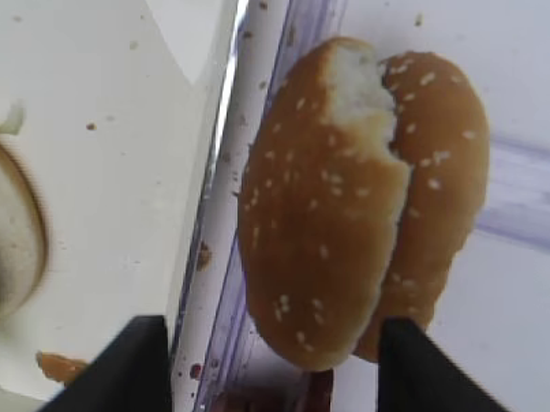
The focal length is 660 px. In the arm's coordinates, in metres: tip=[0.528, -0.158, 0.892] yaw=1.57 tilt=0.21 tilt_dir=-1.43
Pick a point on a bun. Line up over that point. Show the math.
Bun: at (324, 184)
Going straight down, the gripper lands at: (297, 292)
Error right in the image ≈ 0.004 m
Error up in the image ≈ 0.022 m
Image right, in the arm's axes = (cos(yaw), sin(yaw)) = (cos(1.57), sin(1.57)) = (0.001, 1.000)
Image up, in the arm's axes = (-sin(yaw), cos(yaw)) = (-1.000, 0.001)
Move = error right * image right + error up * image up = 0.004 * (0.001, 1.000) + 0.022 * (-1.000, 0.001) = (-0.022, 0.004) m
New position = tip + move = (0.528, -0.158) + (-0.022, 0.004) = (0.506, -0.154) m
Length of the move = sqrt((-0.022)^2 + 0.004^2) = 0.022 m
Lined up to begin with (within 0.02 m)? 0.022 >= 0.02, so no
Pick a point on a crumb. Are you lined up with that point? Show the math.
Crumb: at (204, 261)
Going straight down, the gripper lands at: (297, 292)
Error right in the image ≈ -0.051 m
Error up in the image ≈ -0.050 m (measured in the arm's xy plane; from this camera angle, the point appears above the landing spot)
Image right, in the arm's axes = (cos(yaw), sin(yaw)) = (cos(1.57), sin(1.57)) = (0.001, 1.000)
Image up, in the arm's axes = (-sin(yaw), cos(yaw)) = (-1.000, 0.001)
Move = error right * image right + error up * image up = -0.051 * (0.001, 1.000) + (-0.050) * (-1.000, 0.001) = (0.050, -0.051) m
New position = tip + move = (0.528, -0.158) + (0.050, -0.051) = (0.578, -0.209) m
Length of the move = sqrt(0.050^2 + (-0.051)^2) = 0.071 m
Lined up (within 0.02 m)? 0.071 >= 0.02, so no
